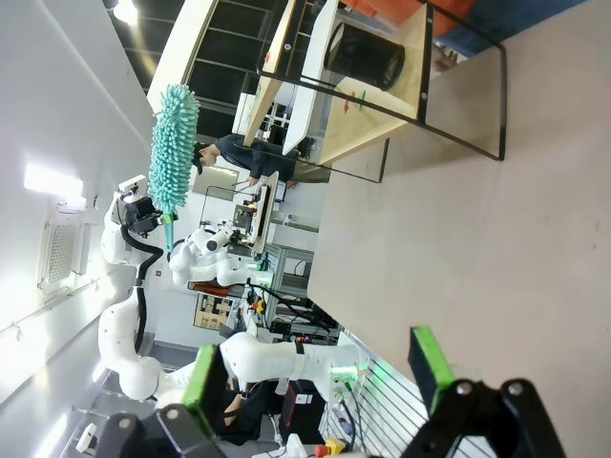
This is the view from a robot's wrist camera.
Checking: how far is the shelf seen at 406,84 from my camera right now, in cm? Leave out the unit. 42.8
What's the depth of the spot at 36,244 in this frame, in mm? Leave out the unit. 2057
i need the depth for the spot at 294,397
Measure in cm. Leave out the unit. 189.9
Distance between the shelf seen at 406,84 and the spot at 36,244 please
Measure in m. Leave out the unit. 2.743
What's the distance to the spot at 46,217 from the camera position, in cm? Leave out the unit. 215.2
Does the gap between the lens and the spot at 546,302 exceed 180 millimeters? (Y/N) Y
